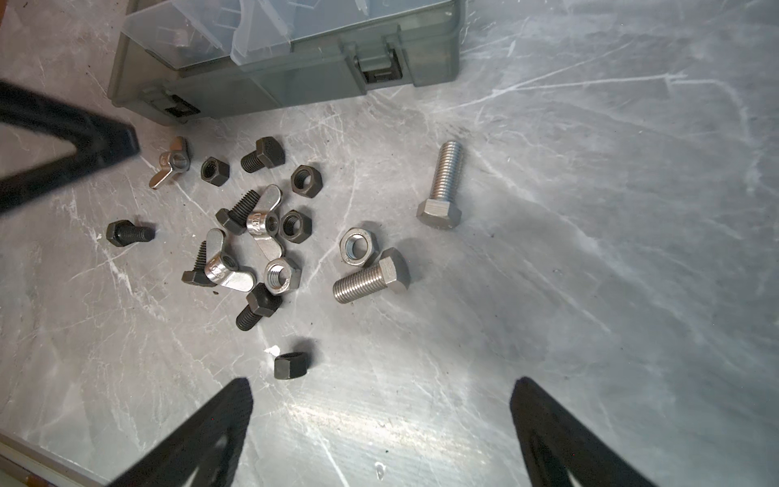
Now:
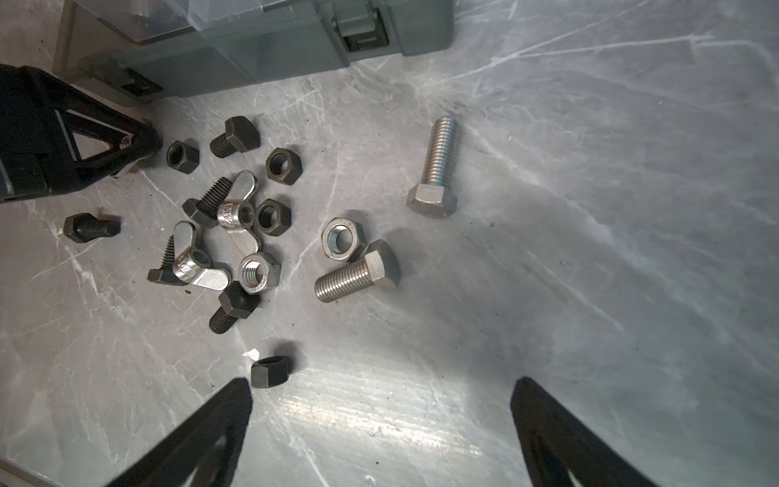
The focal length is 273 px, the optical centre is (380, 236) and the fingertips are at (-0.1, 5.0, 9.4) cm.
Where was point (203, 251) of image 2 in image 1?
[231, 255]
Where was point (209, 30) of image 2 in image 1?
[247, 64]
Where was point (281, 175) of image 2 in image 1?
[304, 189]
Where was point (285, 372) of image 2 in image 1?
[304, 366]
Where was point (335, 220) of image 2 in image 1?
[352, 230]
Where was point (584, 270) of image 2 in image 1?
[574, 278]
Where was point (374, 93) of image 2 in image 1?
[388, 118]
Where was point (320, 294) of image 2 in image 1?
[338, 295]
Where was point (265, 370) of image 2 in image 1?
[288, 363]
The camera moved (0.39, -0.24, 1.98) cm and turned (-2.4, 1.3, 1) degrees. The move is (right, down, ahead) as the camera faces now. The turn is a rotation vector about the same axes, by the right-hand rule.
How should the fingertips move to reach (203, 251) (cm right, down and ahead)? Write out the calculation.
In image 1: (231, 255)
Lens distortion: small
Without the rotation = (231, 255) rotated by (2.4, -1.3, -1) degrees = (223, 246)
Shift in x = 223 − 203 = 20 px
Pixels from centre = 223 − 380 = -157 px
Depth = (focal length × move right − pixels from centre × move ahead) / shift = (273 × 0.39 − (-157) × 1.98) / 20 = (106.47 − (-310.86)) / 20 = 417.33 / 20 = 20.9 cm
Right of the camera = (x − centre x) × depth / focal length = (203 − 380) × 20.9 / 273 = -13.6 cm
Down from the camera = (y − centre y) × depth / focal length = (251 − 236) × 20.9 / 273 = 1.1 cm
From the fingertips = (right, down, depth) − fingertips = (-13.6, 1.1, 20.9) − (-0.1, 5.0, 9.4) = (-13.5, -3.9, 11.5) cm
Between the fingers? no
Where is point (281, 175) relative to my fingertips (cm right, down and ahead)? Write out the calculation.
In image 1: (304, 189)
Lens distortion: small
Without the rotation = (304, 189) rotated by (2.4, -1.3, -1) degrees = (296, 178)
Shift in x = 296 − 281 = 15 px
Pixels from centre = 296 − 380 = -84 px
Depth = (focal length × move right − pixels from centre × move ahead) / shift = (273 × 0.39 − (-84) × 1.98) / 15 = (106.47 − (-166.32)) / 15 = 272.79 / 15 = 18.2 cm
Right of the camera ≈ -6.5 cm
Down from the camera ≈ -3.8 cm
From the fingertips = (right, down, depth) − fingertips = (-6.5, -3.8, 18.2) − (-0.1, 5.0, 9.4) = (-6.4, -8.8, 8.8) cm
Between the fingers? no
